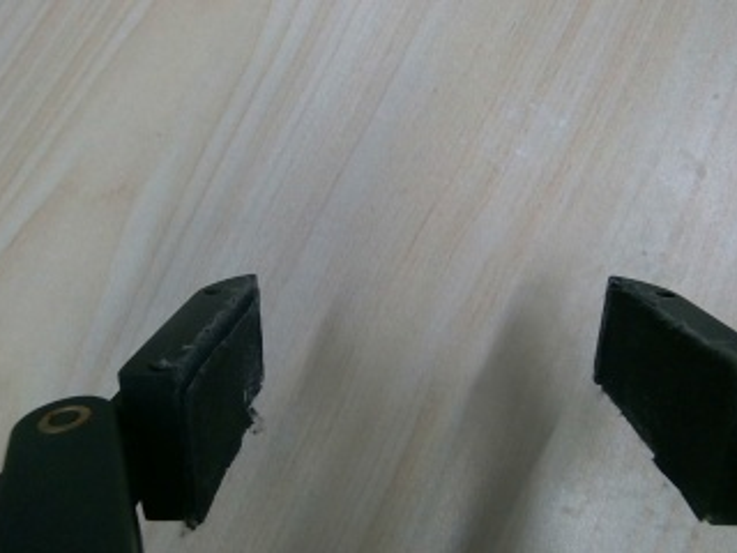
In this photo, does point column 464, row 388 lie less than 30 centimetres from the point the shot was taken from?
yes

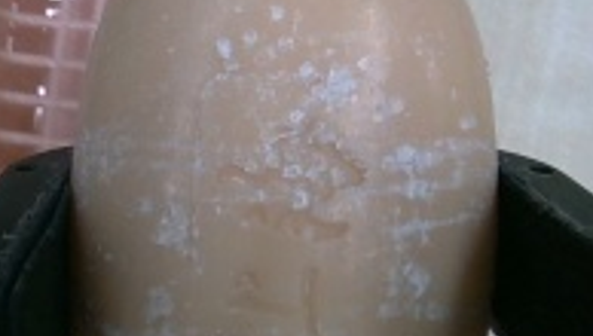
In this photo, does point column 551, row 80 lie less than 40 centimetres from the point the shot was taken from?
yes

